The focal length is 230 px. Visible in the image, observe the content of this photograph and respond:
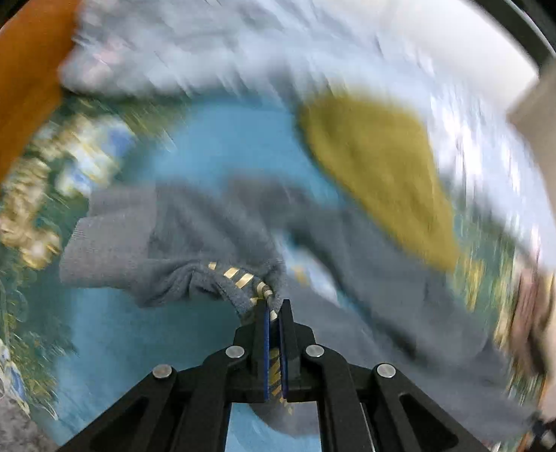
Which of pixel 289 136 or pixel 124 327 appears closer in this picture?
pixel 124 327

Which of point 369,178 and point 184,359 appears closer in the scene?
point 184,359

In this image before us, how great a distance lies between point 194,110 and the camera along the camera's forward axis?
36.3cm

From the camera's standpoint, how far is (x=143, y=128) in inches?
13.05

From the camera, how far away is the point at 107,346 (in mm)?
196

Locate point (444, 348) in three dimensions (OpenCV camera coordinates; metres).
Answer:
(0.232, 0.160, 0.221)

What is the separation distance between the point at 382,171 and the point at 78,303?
46.8 centimetres

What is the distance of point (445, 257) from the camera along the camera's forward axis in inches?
11.00

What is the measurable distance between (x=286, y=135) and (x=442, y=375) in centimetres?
44.0

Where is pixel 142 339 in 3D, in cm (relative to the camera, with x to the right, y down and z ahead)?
(-15.7, 12.9, 20.9)

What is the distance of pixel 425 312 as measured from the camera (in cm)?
24.6

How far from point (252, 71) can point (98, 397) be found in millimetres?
591

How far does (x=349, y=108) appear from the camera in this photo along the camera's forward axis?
0.347 meters

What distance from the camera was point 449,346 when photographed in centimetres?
22.2

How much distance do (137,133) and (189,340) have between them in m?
0.343

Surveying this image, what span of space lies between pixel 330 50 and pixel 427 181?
0.306m

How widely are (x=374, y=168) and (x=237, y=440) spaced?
398mm

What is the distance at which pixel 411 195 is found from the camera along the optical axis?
0.971 ft

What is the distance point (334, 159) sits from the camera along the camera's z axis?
33.3 cm

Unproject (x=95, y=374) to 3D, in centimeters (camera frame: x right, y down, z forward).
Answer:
(-23.2, 18.3, 17.6)

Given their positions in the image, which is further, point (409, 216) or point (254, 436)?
point (409, 216)
